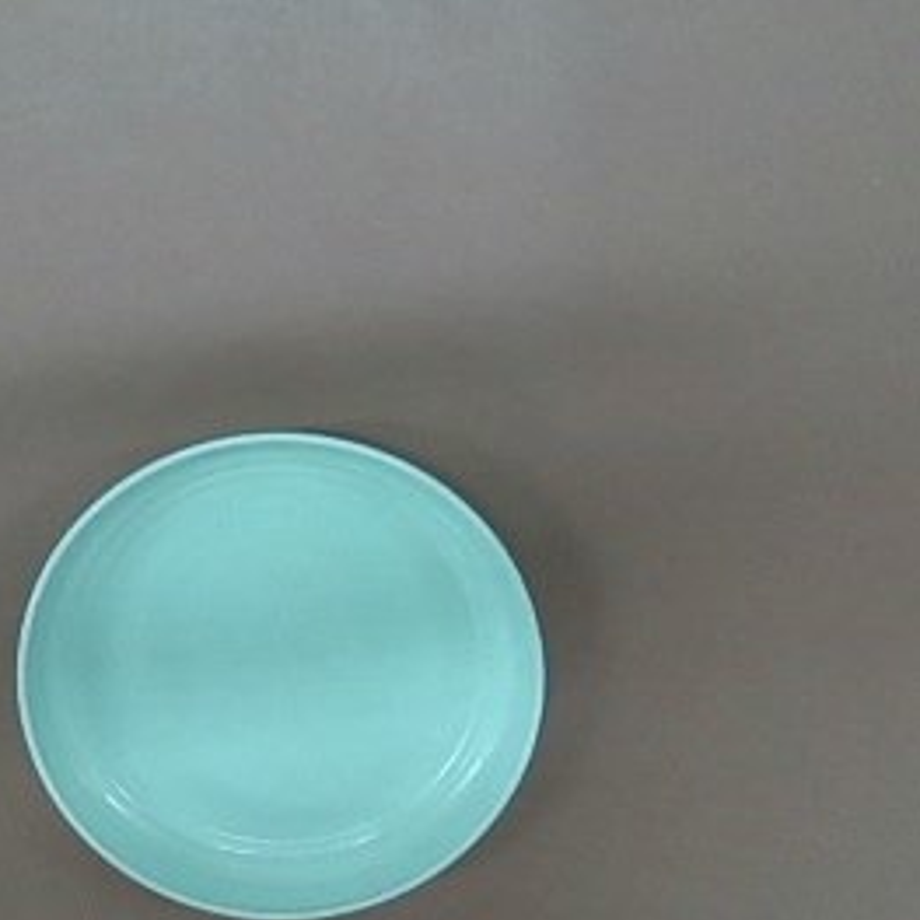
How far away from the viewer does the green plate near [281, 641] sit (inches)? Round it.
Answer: It's about 21 in away.
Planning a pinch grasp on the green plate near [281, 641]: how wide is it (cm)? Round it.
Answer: Looks like 20 cm.
